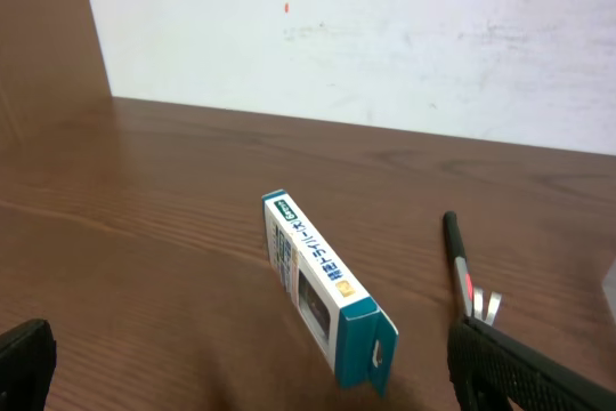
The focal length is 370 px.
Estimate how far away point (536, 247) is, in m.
0.361
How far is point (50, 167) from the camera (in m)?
0.502
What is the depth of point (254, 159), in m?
0.515
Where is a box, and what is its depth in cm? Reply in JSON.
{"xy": [349, 324], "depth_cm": 20.6}
